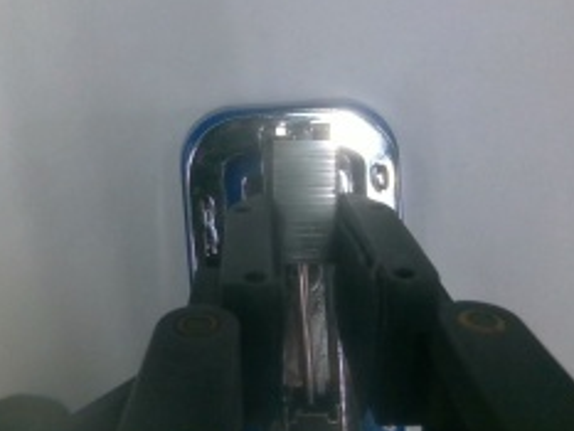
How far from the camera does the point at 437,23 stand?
148mm

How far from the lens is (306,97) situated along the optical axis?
148 millimetres

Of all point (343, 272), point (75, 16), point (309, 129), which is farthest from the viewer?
point (75, 16)

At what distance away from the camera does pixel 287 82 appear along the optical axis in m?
0.147

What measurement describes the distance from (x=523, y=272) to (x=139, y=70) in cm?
12.1

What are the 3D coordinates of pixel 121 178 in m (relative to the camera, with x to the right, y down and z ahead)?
(-0.046, -0.010, 0.147)

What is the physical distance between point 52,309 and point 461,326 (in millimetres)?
120

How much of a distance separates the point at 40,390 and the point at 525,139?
15.4 centimetres

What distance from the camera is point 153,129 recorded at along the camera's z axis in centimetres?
14.6

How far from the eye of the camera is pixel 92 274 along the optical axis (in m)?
0.149

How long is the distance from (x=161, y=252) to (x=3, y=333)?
5.1 cm

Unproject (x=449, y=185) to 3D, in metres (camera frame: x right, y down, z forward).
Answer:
(0.045, -0.008, 0.151)

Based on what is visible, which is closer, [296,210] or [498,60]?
[296,210]

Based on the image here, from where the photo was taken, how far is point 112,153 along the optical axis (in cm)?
14.7

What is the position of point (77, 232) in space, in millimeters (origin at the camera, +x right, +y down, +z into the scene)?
(-59, 5, 148)

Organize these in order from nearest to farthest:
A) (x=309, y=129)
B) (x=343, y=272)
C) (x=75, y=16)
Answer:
(x=343, y=272) → (x=309, y=129) → (x=75, y=16)

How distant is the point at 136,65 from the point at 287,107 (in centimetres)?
4.3

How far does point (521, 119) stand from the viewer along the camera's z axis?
15.0 centimetres

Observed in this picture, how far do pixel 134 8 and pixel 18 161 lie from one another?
53mm

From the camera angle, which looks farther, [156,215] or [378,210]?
[156,215]

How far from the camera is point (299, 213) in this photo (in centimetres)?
9.8

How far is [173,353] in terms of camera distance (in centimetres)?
6.4

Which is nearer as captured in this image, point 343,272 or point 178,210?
point 343,272
